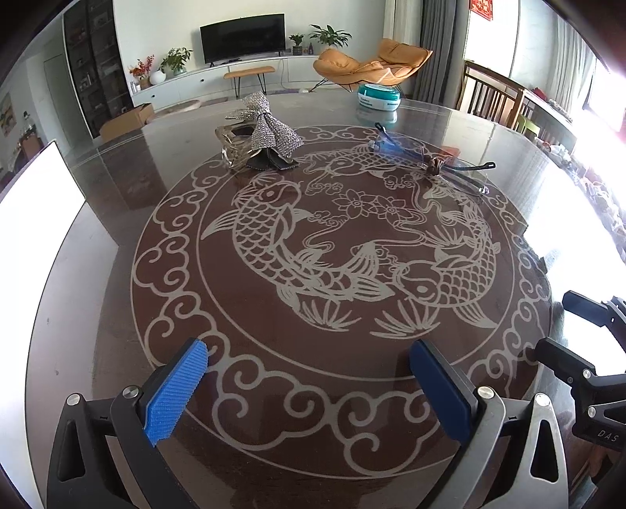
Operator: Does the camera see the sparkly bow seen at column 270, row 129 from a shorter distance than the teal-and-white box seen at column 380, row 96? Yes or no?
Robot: yes
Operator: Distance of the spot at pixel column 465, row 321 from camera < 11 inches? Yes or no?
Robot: yes
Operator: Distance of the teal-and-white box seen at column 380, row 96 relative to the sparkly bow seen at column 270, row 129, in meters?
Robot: 0.257 meters
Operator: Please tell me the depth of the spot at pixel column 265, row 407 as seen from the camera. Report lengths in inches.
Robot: 4.1 inches
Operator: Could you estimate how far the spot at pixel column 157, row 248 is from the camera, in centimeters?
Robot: 16.0 centimeters
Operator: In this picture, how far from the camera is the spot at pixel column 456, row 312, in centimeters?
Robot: 13.0 centimeters
